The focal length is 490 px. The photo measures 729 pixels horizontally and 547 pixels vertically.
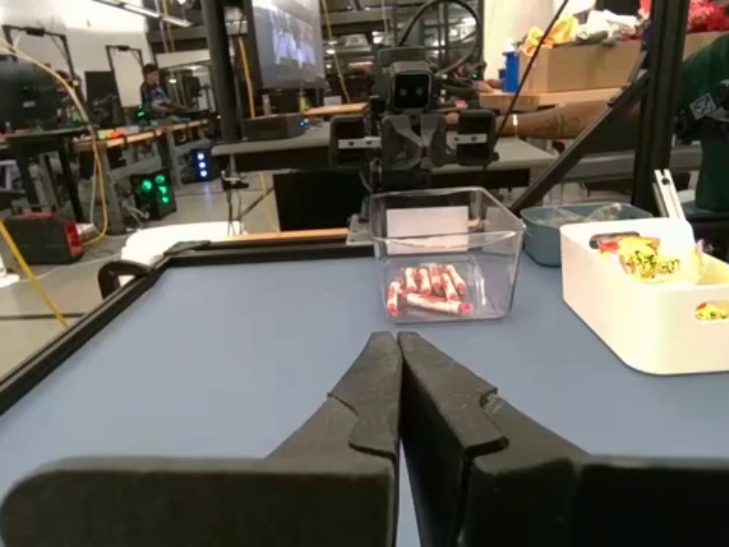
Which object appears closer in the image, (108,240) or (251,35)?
(251,35)

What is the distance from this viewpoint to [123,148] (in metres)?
4.46

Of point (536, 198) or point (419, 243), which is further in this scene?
point (536, 198)

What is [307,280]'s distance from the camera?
2.257 ft

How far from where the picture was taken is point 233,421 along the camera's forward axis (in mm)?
392

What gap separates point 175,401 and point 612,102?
673mm

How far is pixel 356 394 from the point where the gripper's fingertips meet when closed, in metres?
0.04

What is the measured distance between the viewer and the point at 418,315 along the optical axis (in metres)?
0.53

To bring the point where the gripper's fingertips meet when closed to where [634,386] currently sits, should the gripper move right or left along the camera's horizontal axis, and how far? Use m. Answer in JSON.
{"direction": "right", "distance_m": 0.210}

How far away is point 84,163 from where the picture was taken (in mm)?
4292

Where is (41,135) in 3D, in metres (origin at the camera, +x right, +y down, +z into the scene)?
(-2.416, -1.029, 3.599)

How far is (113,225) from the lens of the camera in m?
4.41

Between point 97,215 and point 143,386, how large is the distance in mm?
4554

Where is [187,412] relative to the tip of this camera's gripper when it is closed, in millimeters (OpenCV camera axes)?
(-157, 97, 300)

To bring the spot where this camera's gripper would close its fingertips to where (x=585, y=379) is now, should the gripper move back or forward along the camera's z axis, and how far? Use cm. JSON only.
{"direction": "forward", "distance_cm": 30.3}

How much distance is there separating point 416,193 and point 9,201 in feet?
14.74

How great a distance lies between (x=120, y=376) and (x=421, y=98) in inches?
17.36

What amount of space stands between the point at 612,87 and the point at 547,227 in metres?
1.88

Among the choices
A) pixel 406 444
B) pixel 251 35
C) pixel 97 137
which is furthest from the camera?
pixel 97 137

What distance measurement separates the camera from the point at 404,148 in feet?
1.78

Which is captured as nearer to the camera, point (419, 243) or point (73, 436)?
point (73, 436)

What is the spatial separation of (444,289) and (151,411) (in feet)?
0.98

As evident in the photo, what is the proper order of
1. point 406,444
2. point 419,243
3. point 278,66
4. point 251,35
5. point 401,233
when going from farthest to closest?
1. point 278,66
2. point 251,35
3. point 401,233
4. point 419,243
5. point 406,444

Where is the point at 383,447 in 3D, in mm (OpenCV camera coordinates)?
(2, 21, 60)

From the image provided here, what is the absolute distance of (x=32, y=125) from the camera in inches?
144.12

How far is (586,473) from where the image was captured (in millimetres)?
35

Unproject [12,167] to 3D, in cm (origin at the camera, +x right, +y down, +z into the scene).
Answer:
(-276.7, -83.0, 377.2)
